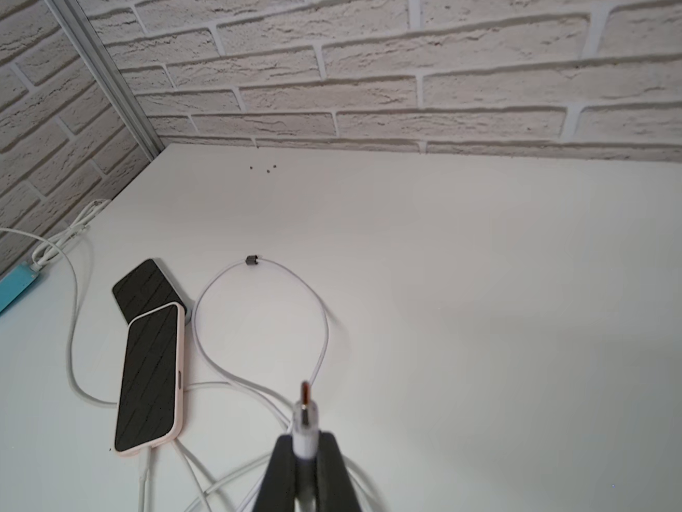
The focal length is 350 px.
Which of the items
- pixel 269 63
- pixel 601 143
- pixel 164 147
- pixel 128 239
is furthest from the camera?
pixel 164 147

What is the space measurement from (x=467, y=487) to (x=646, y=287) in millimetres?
237

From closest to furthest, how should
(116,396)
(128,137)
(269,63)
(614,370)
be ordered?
(614,370) → (116,396) → (269,63) → (128,137)

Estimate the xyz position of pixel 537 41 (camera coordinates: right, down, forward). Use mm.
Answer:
(204, -210, 388)

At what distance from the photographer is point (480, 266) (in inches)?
15.55

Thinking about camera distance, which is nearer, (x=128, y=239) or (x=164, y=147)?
(x=128, y=239)

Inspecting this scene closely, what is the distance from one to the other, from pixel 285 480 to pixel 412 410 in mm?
265

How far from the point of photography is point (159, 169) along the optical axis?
702 mm

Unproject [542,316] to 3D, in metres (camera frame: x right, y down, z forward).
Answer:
(0.186, 0.053, 0.344)

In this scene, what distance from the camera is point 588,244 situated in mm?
384

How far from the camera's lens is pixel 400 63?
45.5 centimetres

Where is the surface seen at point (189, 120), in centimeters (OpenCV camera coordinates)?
(-30.8, -25.5, 68.1)

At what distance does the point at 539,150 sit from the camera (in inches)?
18.35

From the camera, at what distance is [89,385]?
0.401 meters

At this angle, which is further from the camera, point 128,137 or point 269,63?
point 128,137

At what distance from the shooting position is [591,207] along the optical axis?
415 mm

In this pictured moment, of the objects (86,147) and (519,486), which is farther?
(86,147)

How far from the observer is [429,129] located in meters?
0.504

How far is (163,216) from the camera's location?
1.980 feet

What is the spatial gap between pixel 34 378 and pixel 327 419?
1.333 ft

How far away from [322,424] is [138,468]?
0.622ft

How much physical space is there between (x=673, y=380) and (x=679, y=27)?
11.44 inches

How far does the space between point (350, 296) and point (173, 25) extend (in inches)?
19.64
